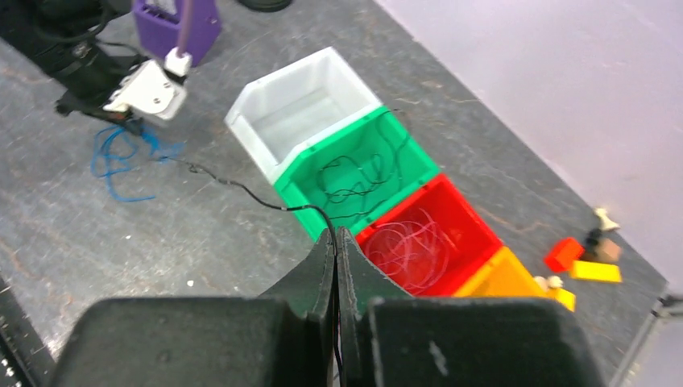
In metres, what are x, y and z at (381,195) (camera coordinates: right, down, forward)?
(0.061, 0.002, 0.509)

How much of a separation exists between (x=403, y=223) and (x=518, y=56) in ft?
1.05

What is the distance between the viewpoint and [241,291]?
1.415ft

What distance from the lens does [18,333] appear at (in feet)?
1.24

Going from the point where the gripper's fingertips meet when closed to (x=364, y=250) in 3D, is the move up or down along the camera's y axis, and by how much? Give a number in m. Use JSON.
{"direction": "down", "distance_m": 0.058}

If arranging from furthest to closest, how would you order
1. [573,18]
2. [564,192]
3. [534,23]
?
1. [564,192]
2. [534,23]
3. [573,18]

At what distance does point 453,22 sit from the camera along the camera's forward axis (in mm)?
581

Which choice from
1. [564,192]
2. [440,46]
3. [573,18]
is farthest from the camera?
[440,46]

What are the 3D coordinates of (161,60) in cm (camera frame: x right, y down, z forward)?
(-28.0, -21.0, 54.3)

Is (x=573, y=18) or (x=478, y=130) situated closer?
(x=573, y=18)

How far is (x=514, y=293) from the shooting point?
442mm

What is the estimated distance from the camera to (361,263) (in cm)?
10.2

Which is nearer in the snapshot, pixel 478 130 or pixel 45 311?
pixel 45 311

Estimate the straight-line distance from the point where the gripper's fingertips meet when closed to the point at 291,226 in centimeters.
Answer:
33.2

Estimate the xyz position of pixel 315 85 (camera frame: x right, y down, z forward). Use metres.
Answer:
(-0.039, -0.171, 0.547)

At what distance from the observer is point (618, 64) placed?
1.457 feet

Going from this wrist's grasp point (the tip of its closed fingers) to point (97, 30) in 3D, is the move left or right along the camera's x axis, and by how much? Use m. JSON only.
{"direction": "left", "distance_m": 0.219}

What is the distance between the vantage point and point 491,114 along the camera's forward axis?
616 millimetres

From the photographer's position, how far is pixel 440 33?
24.21 inches

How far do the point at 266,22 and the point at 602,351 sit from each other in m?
0.73

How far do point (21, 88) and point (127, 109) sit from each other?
263 millimetres

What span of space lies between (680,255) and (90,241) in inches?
32.51

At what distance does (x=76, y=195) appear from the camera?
439 mm

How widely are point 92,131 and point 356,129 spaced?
14.29 inches

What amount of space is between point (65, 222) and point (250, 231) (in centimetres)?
22.4

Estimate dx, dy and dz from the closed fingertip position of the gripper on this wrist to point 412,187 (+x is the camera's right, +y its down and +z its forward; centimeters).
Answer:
(9.3, -2.6, 29.0)

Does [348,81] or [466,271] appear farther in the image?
[348,81]
